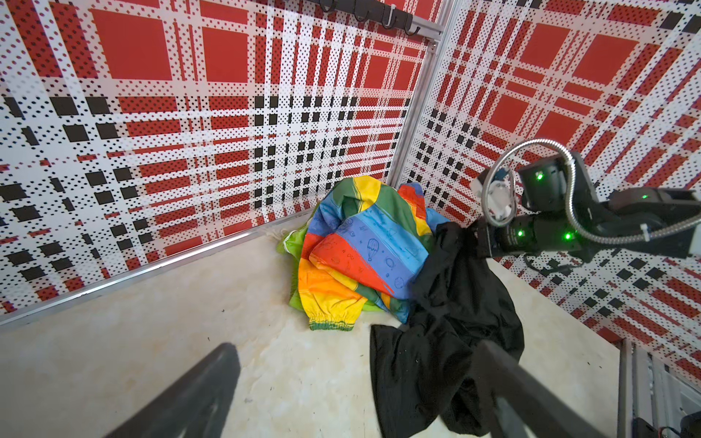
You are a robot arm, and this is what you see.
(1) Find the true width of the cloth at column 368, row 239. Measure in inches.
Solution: 9.0 inches
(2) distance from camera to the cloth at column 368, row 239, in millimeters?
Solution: 449 millimeters
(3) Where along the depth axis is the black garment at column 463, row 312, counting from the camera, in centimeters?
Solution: 44.4 centimeters
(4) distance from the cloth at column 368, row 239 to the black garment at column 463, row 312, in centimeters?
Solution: 21.1 centimeters
